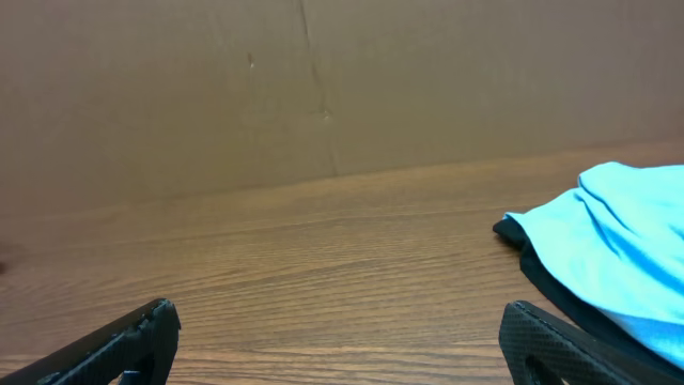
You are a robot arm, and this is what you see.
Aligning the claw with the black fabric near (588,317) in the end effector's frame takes 20.5 centimetres to the right and 14.1 centimetres down.
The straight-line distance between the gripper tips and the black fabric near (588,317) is 28.7 centimetres.
